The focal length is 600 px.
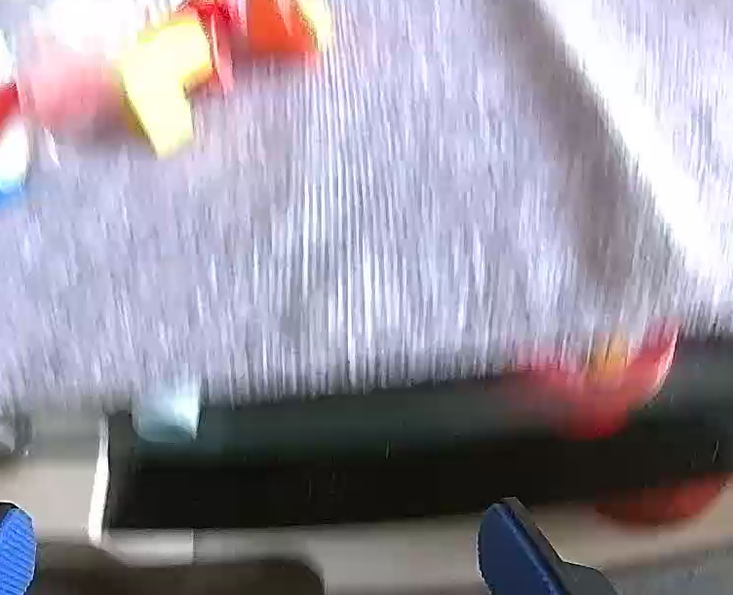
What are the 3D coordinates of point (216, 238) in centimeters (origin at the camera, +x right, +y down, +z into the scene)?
(-4.9, -2.0, 19.2)

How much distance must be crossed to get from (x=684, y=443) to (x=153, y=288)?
0.30 m

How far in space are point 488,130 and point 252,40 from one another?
12.0 cm

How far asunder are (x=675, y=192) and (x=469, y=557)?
0.34 metres

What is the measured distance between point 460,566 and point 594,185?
0.34 metres

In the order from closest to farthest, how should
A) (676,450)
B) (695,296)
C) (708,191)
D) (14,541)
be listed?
(14,541) < (695,296) < (708,191) < (676,450)

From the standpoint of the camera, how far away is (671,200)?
0.566 feet

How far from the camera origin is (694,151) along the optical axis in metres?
0.19

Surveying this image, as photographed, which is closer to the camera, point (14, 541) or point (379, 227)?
point (14, 541)

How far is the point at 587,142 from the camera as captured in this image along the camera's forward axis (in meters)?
0.19

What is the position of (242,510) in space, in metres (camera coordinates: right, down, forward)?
(-0.067, 0.118, 0.312)

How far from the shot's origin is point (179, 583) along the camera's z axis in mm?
273

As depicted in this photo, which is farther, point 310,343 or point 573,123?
point 573,123

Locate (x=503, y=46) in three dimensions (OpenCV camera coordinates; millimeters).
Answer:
(62, -108, 239)

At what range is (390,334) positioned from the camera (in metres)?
0.16

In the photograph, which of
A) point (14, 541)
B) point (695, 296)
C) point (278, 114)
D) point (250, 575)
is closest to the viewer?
point (14, 541)

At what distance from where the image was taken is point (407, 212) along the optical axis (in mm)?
188

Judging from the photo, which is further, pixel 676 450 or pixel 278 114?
pixel 676 450

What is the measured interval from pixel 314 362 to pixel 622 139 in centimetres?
13.0

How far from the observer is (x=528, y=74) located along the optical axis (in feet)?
0.73

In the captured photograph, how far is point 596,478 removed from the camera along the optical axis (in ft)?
0.99

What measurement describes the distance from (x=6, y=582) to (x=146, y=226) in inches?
5.59

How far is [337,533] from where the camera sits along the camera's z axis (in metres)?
0.30
